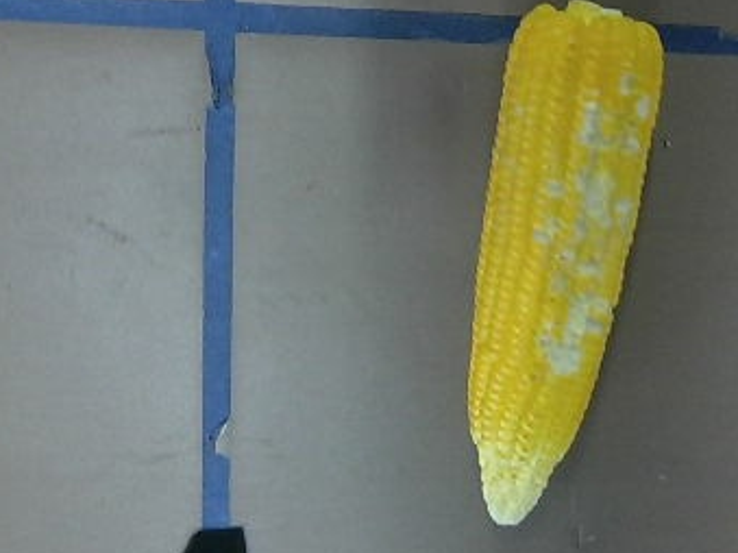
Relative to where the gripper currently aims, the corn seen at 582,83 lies 0.023 metres right and 0.073 metres up.
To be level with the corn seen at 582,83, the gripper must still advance 0.167 metres.
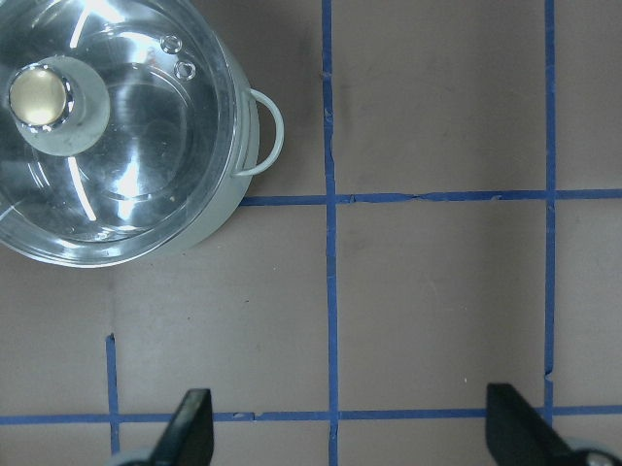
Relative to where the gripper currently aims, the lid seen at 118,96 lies 0.183 metres left and 0.156 metres up.
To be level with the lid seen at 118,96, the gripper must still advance 0.248 metres.
